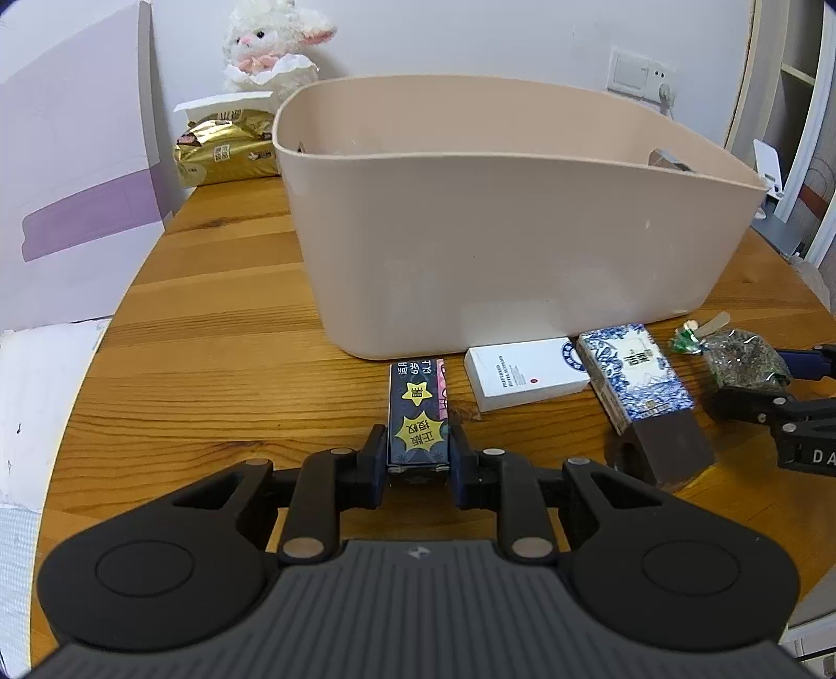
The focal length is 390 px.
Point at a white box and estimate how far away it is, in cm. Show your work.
Location: (522, 371)
Edges: (520, 342), (533, 403)
Apparent size = sqrt((533 - 520)^2 + (403 - 342)^2) = 62 px
Real size: about 3.2 cm
Depth = focal length * real size / apparent size = 390 * 3.2 / 62 = 20.1 cm
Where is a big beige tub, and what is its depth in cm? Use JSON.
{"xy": [522, 250], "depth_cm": 15.2}
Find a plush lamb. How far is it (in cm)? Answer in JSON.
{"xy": [272, 47], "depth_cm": 36.9}
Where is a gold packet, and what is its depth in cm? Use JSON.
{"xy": [225, 146], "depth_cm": 36.0}
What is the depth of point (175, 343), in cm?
21.7
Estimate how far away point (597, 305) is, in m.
0.189
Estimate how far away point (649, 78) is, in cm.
53.0
